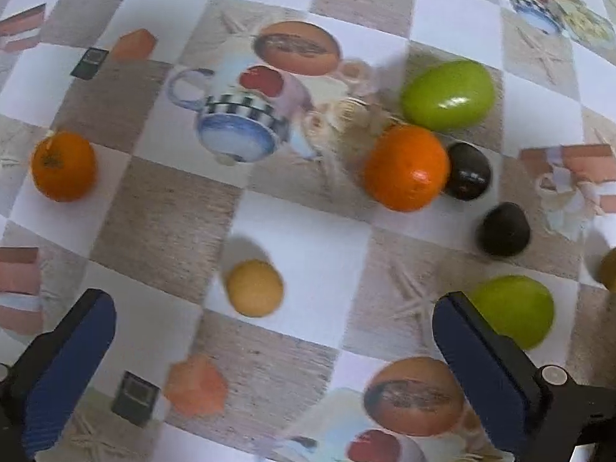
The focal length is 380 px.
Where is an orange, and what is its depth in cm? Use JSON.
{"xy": [407, 167], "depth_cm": 15.3}
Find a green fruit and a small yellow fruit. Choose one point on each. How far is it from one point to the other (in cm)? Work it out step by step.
Green fruit: pixel (515, 305), depth: about 13.3 cm
Small yellow fruit: pixel (255, 288), depth: about 15.4 cm
Offset across the image: about 11.0 cm
Depth offset = 15.4 - 13.3 = 2.1 cm
Total distance = sqrt(offset across the image^2 + depth offset^2) = sqrt(11.0^2 + 2.1^2) = 11.2 cm
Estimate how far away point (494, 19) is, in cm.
22.1
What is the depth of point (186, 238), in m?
0.183
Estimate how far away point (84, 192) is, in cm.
18.4
